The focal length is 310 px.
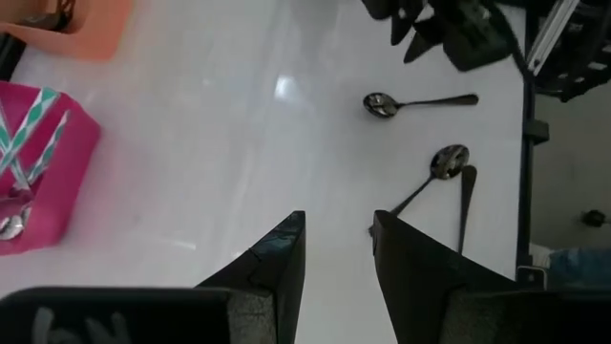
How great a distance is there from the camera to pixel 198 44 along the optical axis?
1.474ft

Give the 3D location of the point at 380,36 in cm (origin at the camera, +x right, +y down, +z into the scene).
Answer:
(10.9, -20.8, 46.4)

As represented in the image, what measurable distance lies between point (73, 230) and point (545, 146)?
167.2cm

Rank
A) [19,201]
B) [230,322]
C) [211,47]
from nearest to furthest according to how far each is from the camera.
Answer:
[230,322] < [19,201] < [211,47]

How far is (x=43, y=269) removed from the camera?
0.372m

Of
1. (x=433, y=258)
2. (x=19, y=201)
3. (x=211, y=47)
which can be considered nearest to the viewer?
(x=433, y=258)

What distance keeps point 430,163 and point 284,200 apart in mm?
204

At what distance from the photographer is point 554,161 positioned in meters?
1.341

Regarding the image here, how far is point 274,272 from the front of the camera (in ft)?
0.212

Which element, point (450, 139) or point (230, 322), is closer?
point (230, 322)

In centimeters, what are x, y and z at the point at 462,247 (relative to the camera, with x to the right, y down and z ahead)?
(20.0, 9.5, 39.9)

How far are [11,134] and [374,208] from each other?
446 millimetres

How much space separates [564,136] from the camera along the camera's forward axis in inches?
53.91

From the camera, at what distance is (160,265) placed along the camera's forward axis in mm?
380

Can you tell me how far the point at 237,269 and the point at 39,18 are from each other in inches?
21.64

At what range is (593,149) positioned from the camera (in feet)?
4.455

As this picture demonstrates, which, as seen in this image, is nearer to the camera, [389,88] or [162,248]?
[162,248]

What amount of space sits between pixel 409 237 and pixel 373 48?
43.6 centimetres

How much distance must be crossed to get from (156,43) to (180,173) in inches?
7.91

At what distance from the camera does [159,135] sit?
416mm

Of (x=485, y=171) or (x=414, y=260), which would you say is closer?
(x=414, y=260)

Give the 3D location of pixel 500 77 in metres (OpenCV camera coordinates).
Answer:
(0.287, -0.145, 0.457)

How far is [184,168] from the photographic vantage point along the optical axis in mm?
408
